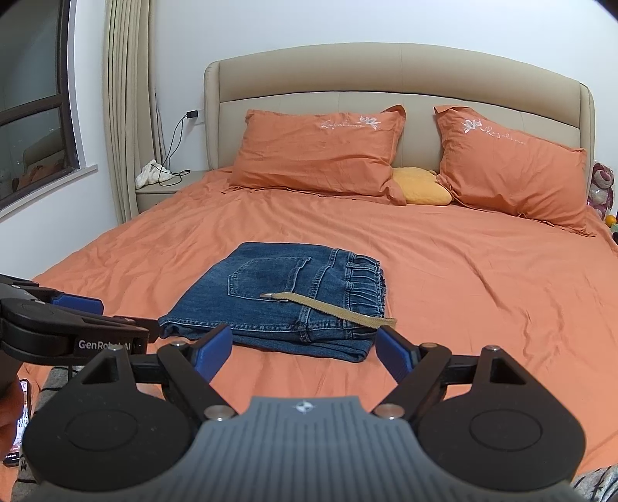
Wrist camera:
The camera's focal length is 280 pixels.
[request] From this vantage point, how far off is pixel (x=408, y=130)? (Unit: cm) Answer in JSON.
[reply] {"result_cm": 103.1}
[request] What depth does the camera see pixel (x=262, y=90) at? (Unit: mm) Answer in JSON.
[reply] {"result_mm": 1188}
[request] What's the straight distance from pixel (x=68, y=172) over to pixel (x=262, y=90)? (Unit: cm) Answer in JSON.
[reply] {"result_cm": 128.2}
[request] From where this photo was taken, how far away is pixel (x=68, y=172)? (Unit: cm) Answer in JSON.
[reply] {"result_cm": 123.9}
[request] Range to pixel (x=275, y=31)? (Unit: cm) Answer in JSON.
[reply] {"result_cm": 111.7}
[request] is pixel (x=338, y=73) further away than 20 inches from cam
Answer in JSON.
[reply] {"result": true}
